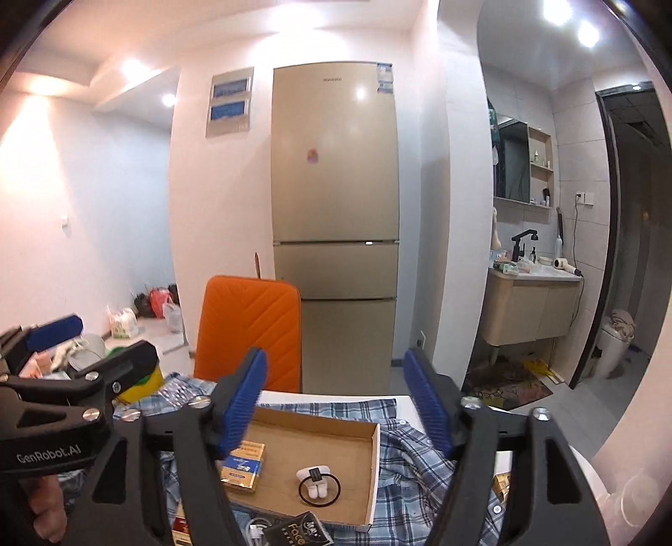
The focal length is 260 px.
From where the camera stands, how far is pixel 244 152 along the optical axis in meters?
1.370

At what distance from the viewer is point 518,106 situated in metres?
1.174

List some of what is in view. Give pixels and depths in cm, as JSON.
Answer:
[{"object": "box", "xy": [311, 441], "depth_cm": 36.4}]

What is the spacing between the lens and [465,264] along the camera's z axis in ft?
3.591

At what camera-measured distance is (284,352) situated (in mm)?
646

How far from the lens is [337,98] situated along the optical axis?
84.6cm

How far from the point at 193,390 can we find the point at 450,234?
1.107 meters

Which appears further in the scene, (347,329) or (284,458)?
(347,329)

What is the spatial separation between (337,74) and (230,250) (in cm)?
118.8

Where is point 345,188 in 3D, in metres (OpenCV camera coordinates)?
(0.036, -0.366, 0.954)

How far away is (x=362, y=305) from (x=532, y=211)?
4.721 feet

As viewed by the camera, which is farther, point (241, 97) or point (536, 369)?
point (536, 369)

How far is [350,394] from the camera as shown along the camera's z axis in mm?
1221

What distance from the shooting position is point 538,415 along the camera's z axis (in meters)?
0.065

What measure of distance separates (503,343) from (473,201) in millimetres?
802

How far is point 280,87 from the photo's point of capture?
83.1 cm

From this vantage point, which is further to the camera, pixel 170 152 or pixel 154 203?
pixel 154 203

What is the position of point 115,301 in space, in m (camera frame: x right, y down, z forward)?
(-2.443, 0.204, 2.078)
